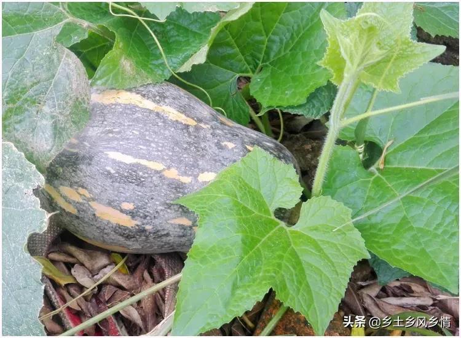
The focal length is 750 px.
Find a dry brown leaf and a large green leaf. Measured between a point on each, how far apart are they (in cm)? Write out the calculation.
Dry brown leaf: pixel (409, 301), depth ≈ 90.6 cm
Large green leaf: pixel (267, 56), depth ≈ 91.4 cm
Offset across the image ≈ 34.3 cm
Depth offset = 91.4 - 90.6 = 0.8 cm
Straight-line distance = √(offset across the image² + depth offset²) = √(34.3² + 0.8²) = 34.3 cm
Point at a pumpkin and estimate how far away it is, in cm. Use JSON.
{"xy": [144, 168], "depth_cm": 80.8}
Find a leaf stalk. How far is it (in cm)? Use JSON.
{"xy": [334, 129], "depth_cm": 77.5}
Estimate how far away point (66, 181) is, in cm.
82.0
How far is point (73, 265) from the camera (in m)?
0.937
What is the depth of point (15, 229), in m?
0.761
